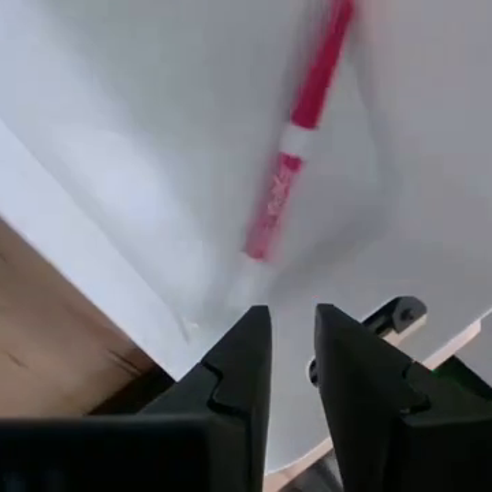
In the approach direction, what's the distance between the fingertips and the red-pink marker near [286, 151]? Use a full sentence.
=> The approach-axis offset between the TCP and the red-pink marker near [286, 151] is 93 millimeters.
If the jaws kept going straight ahead, would they pass within 10 millimeters of the red-pink marker near [286, 151]?
=> Nope
